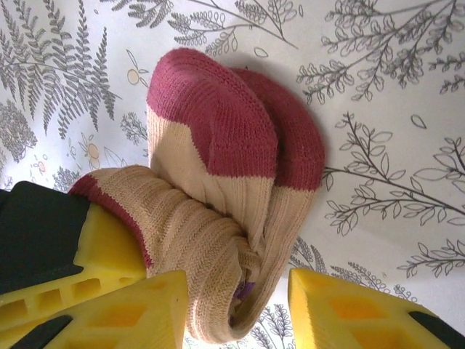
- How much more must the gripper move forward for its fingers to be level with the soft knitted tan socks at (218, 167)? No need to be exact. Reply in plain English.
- Something like 0.03 metres.
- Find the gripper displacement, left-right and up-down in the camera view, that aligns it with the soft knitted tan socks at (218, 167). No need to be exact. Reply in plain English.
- Needs 0.01 metres to the left and 0.03 metres up to point at the soft knitted tan socks at (218, 167).
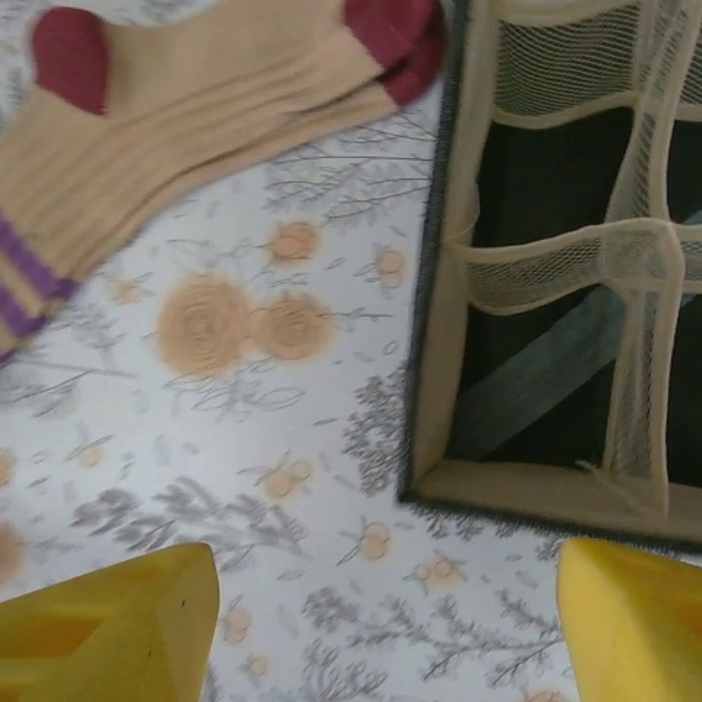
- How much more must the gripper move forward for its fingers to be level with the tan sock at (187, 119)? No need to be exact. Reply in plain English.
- Something like 0.21 metres.
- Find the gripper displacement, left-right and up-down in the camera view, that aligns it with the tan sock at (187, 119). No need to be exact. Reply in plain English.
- Needs 0.09 metres to the left and 0.06 metres up to point at the tan sock at (187, 119).
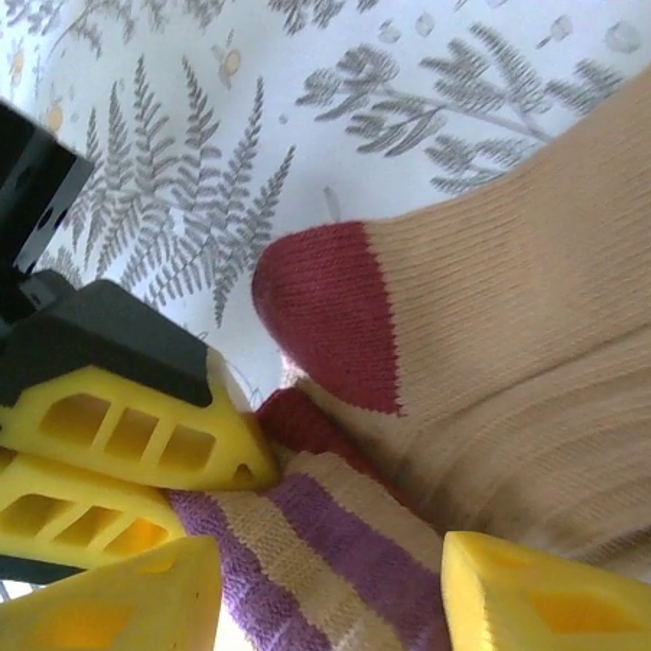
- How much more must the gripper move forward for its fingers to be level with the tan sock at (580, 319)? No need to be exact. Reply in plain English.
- Something like 0.03 metres.
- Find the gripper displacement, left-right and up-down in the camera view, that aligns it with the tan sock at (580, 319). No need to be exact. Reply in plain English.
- Needs 0.05 metres to the right and 0.03 metres up to point at the tan sock at (580, 319).
